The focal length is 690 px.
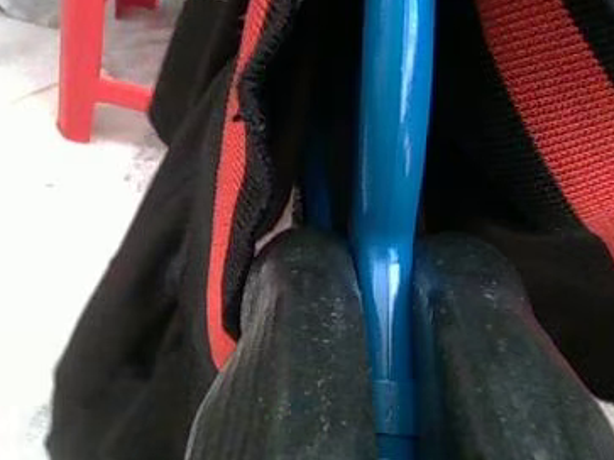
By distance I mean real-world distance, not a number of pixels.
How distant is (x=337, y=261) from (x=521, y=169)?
29mm

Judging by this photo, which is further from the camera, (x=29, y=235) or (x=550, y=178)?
(x=29, y=235)

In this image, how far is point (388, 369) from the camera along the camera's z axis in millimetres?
77

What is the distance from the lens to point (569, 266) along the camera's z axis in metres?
0.09

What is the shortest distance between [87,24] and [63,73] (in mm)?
95

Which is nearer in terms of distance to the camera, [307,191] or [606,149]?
[606,149]

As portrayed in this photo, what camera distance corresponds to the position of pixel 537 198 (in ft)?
0.30

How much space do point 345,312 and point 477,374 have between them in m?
0.02

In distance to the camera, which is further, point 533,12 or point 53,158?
point 53,158

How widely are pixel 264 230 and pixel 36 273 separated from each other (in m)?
0.88

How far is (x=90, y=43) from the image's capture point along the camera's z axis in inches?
35.06

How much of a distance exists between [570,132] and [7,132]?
3.408ft

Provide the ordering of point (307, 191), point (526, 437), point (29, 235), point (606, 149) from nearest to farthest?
point (526, 437), point (606, 149), point (307, 191), point (29, 235)

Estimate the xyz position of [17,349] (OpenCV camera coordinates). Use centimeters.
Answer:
(-35.4, 14.6, 84.4)

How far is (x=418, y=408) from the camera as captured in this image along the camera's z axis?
73 millimetres

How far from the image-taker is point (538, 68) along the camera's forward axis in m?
0.08

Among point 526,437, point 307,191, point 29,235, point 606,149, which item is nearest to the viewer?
point 526,437

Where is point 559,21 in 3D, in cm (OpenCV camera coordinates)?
(2.8, -2.3, 7.4)

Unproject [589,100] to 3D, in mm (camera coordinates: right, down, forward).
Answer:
(33, -15, 77)

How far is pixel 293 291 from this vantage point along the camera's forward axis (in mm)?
75

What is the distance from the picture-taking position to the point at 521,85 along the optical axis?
8.3 cm

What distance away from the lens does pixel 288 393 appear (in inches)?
2.41

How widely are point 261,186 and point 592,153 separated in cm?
4.2
